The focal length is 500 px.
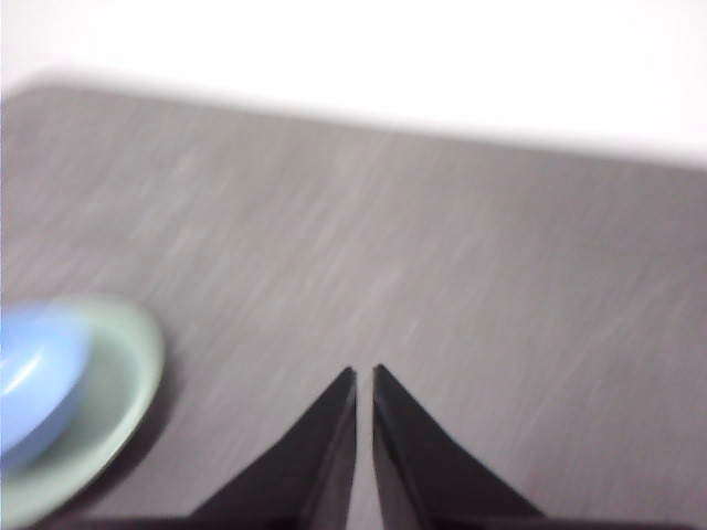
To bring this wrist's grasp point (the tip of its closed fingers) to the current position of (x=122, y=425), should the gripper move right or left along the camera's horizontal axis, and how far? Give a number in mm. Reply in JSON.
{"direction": "left", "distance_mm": 188}

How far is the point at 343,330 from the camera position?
1.579 ft

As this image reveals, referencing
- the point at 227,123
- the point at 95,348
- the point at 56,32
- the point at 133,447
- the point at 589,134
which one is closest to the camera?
the point at 133,447

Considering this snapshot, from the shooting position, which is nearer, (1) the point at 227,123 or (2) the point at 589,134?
(2) the point at 589,134

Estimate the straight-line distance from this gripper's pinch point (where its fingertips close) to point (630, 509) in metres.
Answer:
0.33

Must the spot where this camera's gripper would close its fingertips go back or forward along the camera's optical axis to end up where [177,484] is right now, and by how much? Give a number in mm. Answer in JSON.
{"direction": "forward", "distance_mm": 243}

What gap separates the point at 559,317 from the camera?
496 mm

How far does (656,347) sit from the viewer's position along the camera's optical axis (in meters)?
0.47

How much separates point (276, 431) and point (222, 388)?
6.5 cm

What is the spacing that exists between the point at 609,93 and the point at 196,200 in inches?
22.36

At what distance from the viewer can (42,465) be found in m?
0.38

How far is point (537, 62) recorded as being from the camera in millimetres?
674

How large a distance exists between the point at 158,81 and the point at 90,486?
0.72 m

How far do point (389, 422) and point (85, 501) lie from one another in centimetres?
36.3

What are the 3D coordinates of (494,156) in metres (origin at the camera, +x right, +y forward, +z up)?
(0.193, 0.731, 0.158)

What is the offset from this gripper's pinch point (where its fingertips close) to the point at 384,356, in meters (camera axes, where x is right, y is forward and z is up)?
(0.020, 0.336, -0.056)

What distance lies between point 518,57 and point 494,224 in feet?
0.80

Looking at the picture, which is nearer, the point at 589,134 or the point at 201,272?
the point at 201,272

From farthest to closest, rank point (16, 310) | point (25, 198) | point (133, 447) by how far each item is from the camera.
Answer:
point (25, 198), point (16, 310), point (133, 447)

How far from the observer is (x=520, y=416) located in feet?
1.35

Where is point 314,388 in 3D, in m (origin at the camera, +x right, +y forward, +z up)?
(-0.042, 0.431, -0.108)

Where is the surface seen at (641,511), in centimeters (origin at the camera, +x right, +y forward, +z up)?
(19.8, 35.5, -17.7)

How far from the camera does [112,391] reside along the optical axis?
421mm

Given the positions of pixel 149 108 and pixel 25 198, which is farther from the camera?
pixel 149 108

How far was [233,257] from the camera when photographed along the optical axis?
563mm

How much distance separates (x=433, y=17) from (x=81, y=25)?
60.4 centimetres

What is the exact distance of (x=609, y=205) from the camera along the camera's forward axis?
63.9 centimetres
